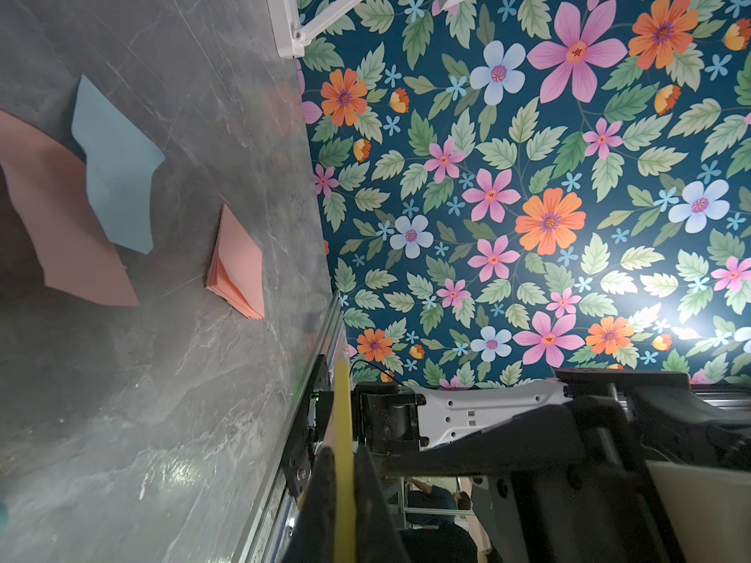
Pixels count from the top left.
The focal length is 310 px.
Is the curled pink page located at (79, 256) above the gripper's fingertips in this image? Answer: Yes.
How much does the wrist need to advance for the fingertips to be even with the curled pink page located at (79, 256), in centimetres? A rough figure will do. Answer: 8 centimetres.
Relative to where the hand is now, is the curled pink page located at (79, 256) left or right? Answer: Left.
